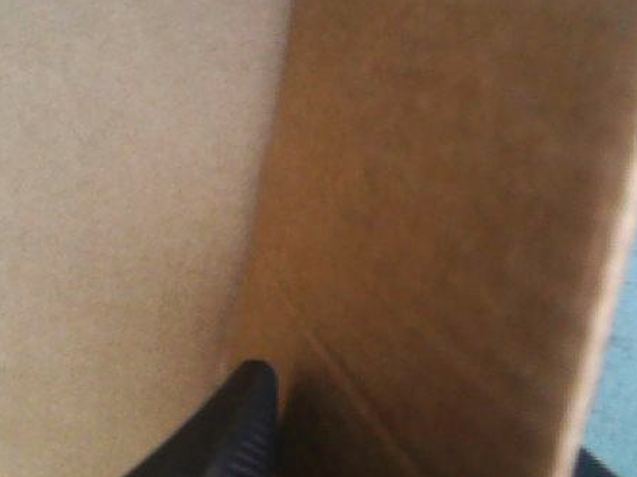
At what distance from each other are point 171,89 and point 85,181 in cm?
3.0

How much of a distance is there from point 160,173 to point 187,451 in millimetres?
95

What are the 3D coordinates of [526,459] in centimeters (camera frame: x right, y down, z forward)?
(2.1, 2.2, 7.1)

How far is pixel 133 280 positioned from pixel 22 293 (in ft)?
0.085

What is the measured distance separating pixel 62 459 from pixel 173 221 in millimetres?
63

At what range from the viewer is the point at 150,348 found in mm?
175

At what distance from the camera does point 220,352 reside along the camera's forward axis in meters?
0.175

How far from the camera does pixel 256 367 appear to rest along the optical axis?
116 millimetres

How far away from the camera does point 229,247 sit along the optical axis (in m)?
0.173

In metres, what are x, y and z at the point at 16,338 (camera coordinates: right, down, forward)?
(-0.072, 0.024, 0.176)

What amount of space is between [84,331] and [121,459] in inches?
1.28

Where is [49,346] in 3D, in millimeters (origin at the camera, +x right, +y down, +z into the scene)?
(-64, 26, 176)

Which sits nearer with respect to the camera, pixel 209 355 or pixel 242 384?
pixel 242 384

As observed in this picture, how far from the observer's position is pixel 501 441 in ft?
0.244

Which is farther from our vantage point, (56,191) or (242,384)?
(56,191)

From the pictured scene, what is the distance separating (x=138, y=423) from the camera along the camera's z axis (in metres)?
0.177

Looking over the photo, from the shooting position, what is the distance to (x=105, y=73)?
171mm

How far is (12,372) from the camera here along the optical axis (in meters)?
0.177

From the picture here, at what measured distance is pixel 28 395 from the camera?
0.581ft

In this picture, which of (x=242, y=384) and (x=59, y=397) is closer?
(x=242, y=384)

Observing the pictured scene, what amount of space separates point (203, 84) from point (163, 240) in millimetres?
39
